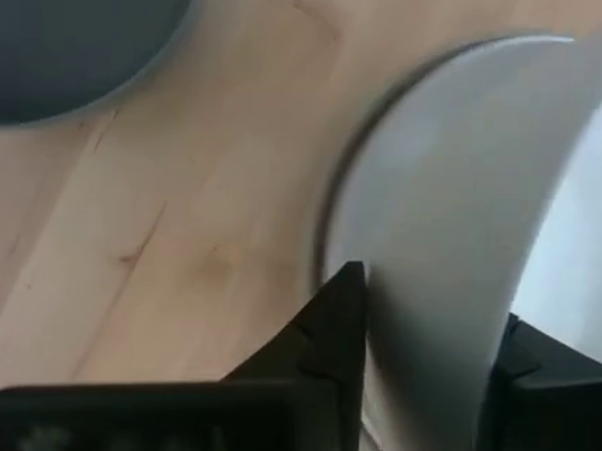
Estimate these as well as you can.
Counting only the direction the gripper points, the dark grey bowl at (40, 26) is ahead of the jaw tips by 14 centimetres.
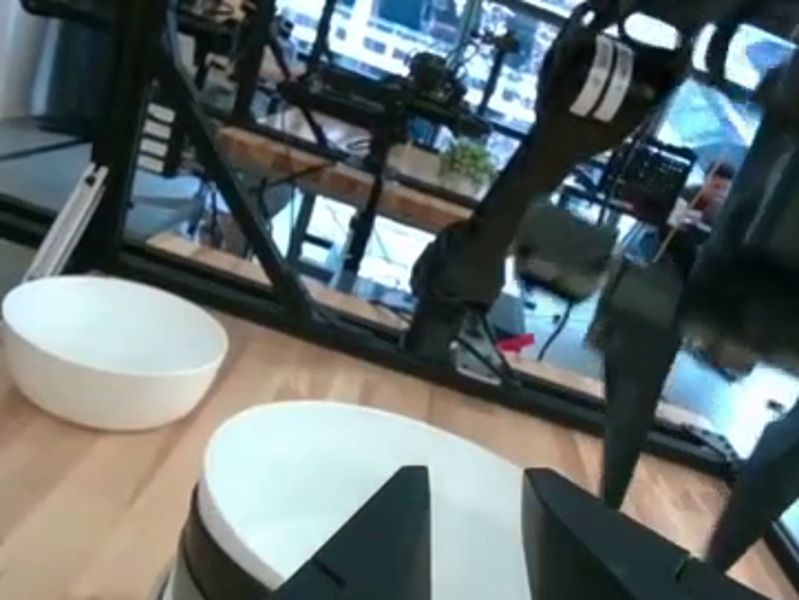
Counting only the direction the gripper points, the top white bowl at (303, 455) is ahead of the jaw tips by 12 centimetres.
